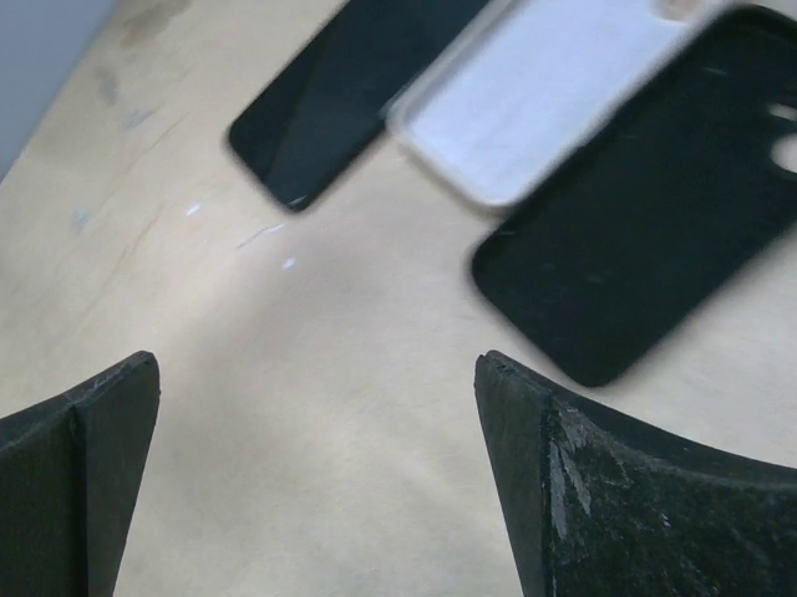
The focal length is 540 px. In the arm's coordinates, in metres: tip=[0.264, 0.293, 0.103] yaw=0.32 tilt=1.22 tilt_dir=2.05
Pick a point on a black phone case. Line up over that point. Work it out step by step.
Black phone case: pixel (670, 198)
Where the gripper would land: (404, 401)
Error right in the image: about 0.110 m
Error up in the image: about 0.072 m
Image right, in the arm's axes = (cos(yaw), sin(yaw)) = (cos(0.32), sin(0.32)) = (0.949, 0.315)
Image up, in the arm's axes = (-sin(yaw), cos(yaw)) = (-0.315, 0.949)
Move = error right * image right + error up * image up = 0.110 * (0.949, 0.315) + 0.072 * (-0.315, 0.949) = (0.082, 0.103) m
New position = tip + move = (0.264, 0.293) + (0.082, 0.103) = (0.346, 0.396) m
Length of the move = sqrt(0.082^2 + 0.103^2) = 0.132 m
Lined up already (within 0.02 m)? 0.132 >= 0.02, so no
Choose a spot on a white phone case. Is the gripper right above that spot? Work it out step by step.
White phone case: pixel (548, 61)
Where the gripper would land: (404, 401)
Error right in the image: about 0.074 m
Error up in the image: about 0.145 m
Image right, in the arm's axes = (cos(yaw), sin(yaw)) = (cos(0.32), sin(0.32)) = (0.949, 0.315)
Image up, in the arm's axes = (-sin(yaw), cos(yaw)) = (-0.315, 0.949)
Move = error right * image right + error up * image up = 0.074 * (0.949, 0.315) + 0.145 * (-0.315, 0.949) = (0.025, 0.161) m
New position = tip + move = (0.264, 0.293) + (0.025, 0.161) = (0.289, 0.454) m
Length of the move = sqrt(0.025^2 + 0.161^2) = 0.163 m
Lined up (within 0.02 m)? 0.163 >= 0.02, so no
